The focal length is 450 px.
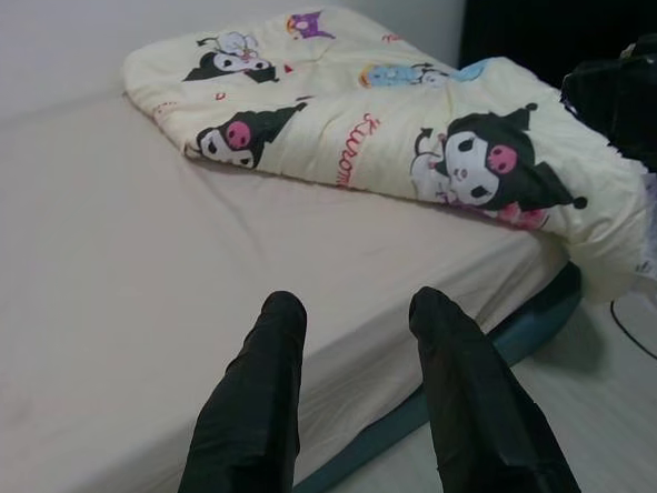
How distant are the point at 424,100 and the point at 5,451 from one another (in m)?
0.698

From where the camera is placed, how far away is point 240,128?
0.709m

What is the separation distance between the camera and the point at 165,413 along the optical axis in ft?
1.593

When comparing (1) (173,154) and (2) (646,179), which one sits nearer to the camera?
(2) (646,179)

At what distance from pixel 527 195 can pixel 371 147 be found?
225mm

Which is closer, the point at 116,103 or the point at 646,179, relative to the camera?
the point at 646,179

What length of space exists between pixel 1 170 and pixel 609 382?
124.5 centimetres

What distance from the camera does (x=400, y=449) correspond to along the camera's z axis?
86.6 centimetres

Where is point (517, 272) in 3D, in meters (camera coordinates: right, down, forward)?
(0.270, 0.037, 0.656)

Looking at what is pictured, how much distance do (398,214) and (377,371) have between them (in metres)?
0.226

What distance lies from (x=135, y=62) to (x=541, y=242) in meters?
0.874

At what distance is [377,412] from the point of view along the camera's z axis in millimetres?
645

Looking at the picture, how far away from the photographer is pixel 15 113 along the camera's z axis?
948 millimetres

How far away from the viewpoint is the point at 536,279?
0.695m

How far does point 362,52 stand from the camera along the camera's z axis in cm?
100.3

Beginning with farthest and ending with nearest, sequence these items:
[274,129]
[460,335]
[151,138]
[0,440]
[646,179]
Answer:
[151,138]
[274,129]
[646,179]
[0,440]
[460,335]

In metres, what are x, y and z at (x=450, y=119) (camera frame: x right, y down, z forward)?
(0.176, -0.183, 0.656)

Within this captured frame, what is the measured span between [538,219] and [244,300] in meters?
0.408

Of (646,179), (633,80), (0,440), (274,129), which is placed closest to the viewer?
(633,80)

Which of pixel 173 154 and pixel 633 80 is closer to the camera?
pixel 633 80

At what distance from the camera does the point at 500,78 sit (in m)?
0.733

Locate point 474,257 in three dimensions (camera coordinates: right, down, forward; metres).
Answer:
(0.196, 0.014, 0.617)

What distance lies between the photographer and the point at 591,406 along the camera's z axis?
89.9 cm
